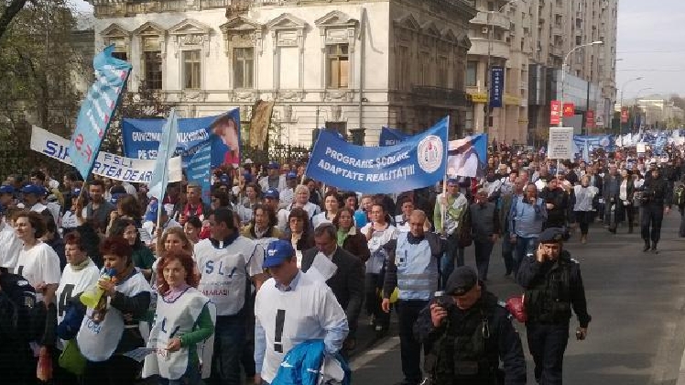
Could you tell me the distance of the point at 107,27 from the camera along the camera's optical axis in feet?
151

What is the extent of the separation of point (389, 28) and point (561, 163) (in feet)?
57.7

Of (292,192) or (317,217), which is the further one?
(292,192)

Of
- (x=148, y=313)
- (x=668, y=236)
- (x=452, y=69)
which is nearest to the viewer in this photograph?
(x=148, y=313)

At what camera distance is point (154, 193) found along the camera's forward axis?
27.8 ft

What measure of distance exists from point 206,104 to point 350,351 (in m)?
36.5

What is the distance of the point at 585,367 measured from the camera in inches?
333

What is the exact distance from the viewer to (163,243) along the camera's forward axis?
22.6 ft

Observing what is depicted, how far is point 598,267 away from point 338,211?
23.2 feet

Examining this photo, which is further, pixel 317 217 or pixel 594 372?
pixel 317 217

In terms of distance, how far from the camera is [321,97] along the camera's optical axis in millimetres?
41325

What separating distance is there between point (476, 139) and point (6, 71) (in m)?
12.2

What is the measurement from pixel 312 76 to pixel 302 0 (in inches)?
151

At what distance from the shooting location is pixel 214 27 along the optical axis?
43491 millimetres

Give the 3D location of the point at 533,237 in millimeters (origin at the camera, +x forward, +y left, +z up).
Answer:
(12998, -3056, -725)

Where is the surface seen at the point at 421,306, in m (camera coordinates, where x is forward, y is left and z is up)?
(7.76, -0.75, -1.09)

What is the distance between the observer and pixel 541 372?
6.91m

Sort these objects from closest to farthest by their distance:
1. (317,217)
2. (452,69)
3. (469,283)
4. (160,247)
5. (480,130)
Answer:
(469,283) < (160,247) < (317,217) < (452,69) < (480,130)

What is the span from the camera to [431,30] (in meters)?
44.8

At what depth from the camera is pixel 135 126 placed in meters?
13.1

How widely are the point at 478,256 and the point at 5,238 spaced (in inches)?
302

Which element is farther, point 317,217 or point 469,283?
point 317,217

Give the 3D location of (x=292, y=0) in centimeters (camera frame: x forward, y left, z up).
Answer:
(4102, 252, 969)
